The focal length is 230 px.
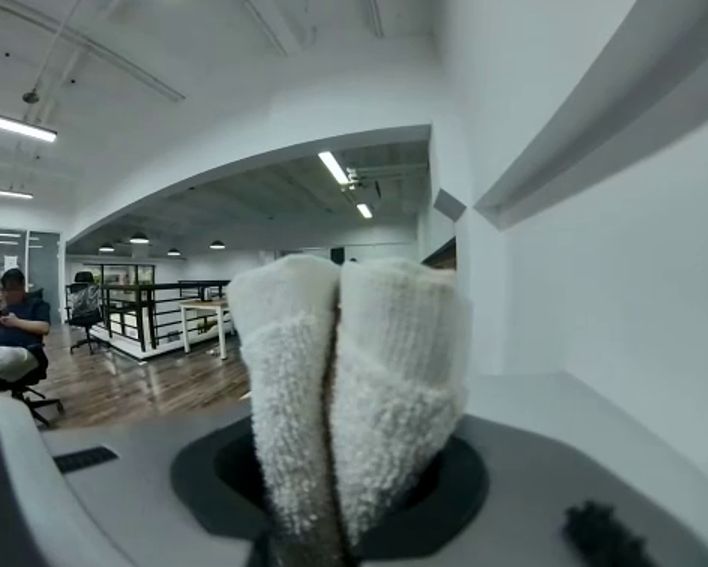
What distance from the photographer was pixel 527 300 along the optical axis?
0.921 meters

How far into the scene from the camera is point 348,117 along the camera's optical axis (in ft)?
4.934

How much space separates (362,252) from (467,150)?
4.739 m

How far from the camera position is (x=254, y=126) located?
1.697 meters

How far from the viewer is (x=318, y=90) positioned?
1.553 m

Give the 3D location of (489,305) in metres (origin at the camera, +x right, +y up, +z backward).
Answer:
(0.795, -0.127, -1.224)

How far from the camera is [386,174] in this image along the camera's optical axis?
3.652 meters

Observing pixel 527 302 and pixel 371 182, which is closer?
pixel 527 302

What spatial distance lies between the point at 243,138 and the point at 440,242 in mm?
2495

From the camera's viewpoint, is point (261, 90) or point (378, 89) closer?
point (378, 89)

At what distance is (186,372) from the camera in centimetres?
210.1

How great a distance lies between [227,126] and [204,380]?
8.679 feet

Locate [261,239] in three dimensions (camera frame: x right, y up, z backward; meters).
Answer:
(-2.309, 1.117, -5.314)

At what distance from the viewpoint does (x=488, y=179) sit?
0.946m

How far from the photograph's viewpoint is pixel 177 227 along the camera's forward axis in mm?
4787

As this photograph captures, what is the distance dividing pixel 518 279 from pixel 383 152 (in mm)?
3453

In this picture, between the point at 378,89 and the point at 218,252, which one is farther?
the point at 218,252

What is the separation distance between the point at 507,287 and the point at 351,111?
1641 millimetres

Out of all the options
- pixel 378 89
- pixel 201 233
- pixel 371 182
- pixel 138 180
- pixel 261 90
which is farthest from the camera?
pixel 201 233

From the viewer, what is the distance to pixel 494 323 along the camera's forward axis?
121.2 cm

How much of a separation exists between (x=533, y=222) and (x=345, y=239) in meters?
5.315

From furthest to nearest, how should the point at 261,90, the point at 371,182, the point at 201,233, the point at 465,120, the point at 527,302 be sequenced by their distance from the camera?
the point at 201,233, the point at 371,182, the point at 261,90, the point at 465,120, the point at 527,302

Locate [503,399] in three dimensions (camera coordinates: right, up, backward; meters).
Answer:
(0.400, -0.307, -0.508)
